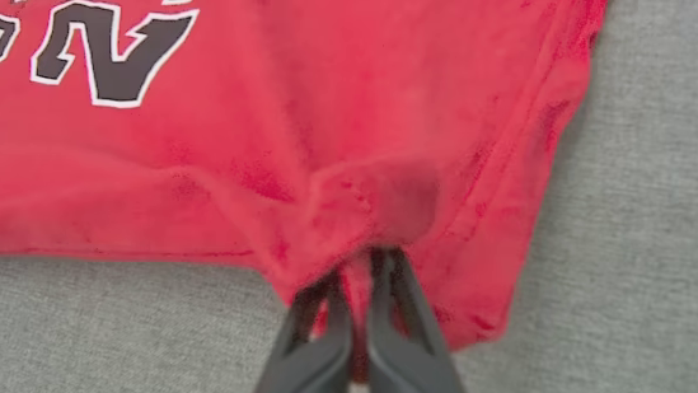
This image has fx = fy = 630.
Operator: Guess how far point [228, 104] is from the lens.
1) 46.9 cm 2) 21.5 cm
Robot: 2
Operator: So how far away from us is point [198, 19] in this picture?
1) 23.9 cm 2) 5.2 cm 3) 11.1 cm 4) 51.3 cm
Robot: 1
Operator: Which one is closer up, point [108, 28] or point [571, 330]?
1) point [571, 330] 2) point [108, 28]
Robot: 1
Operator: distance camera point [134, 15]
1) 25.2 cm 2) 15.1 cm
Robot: 1
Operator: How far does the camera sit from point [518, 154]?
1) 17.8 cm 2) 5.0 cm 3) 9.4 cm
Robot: 1
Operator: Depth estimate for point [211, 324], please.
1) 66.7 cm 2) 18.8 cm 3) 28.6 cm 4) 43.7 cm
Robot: 2
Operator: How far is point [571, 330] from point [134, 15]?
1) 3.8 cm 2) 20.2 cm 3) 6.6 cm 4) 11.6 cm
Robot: 2
